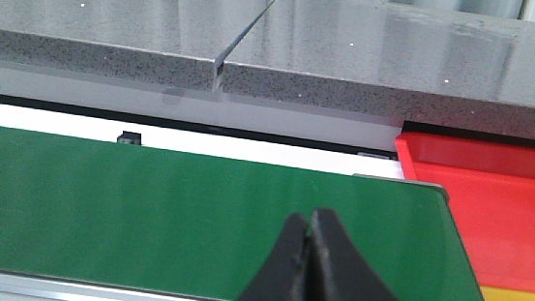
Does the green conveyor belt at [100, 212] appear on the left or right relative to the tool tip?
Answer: The green conveyor belt at [100, 212]? left.
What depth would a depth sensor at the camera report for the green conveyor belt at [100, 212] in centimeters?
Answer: Around 30.6 centimetres.
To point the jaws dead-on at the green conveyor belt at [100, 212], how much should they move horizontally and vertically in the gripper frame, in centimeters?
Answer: Shift 13.6 centimetres to the left and 9.3 centimetres down.
